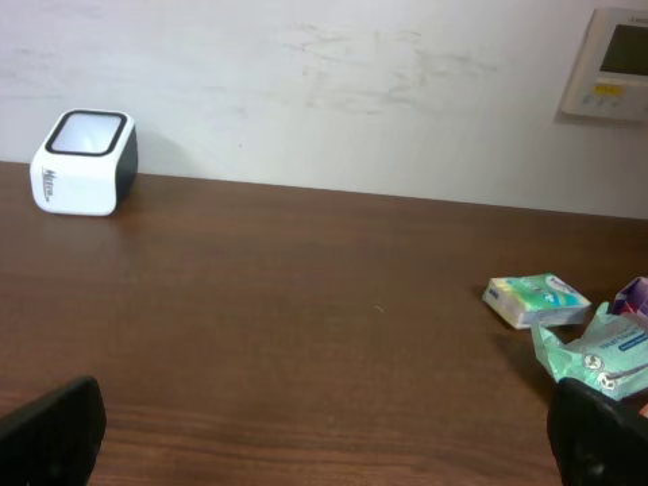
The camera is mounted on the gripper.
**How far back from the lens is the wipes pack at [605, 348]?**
Approximately 0.319 m.

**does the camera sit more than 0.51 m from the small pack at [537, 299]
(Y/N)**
N.

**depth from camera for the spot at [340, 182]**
Approximately 0.636 m.

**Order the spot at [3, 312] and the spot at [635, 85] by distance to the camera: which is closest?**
The spot at [3, 312].

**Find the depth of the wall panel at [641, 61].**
Approximately 0.562 m.

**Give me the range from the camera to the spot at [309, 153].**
Approximately 0.613 m.

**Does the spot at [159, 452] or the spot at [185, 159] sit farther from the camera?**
The spot at [185, 159].

